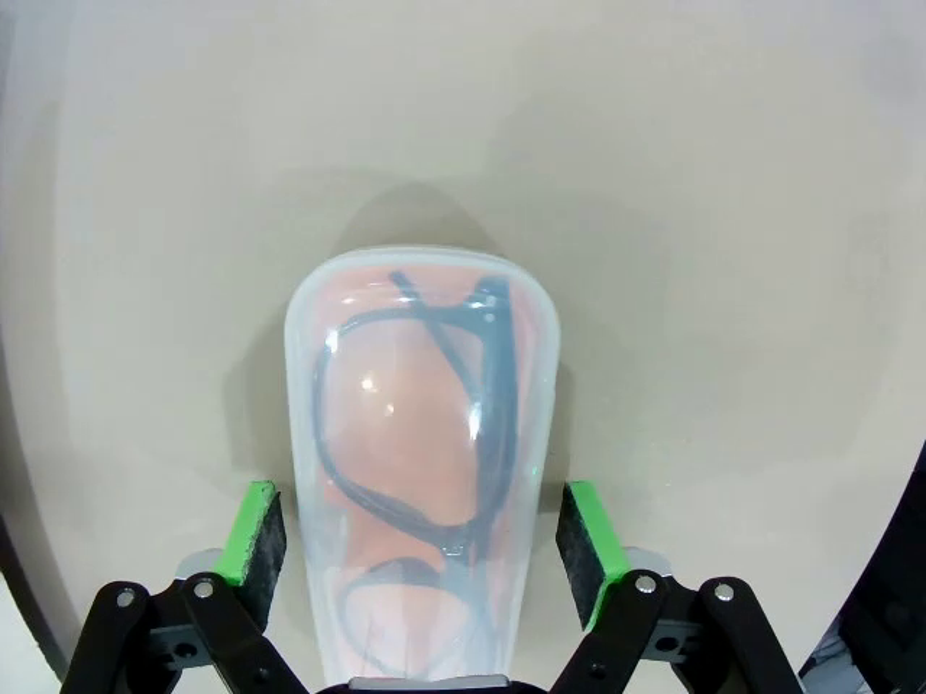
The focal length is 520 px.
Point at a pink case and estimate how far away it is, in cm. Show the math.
Position in the image: (421, 405)
Edge pixels: (294, 464), (543, 464)
Size in the image = 543 − 294 = 249 px
True size ≈ 6.8 cm
Distance from the camera = focal length × true size / size in the image = 520 × 6.8 / 249 = 14.2 cm
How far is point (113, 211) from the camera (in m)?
0.12
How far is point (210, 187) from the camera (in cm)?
11.6
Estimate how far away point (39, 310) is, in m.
0.12
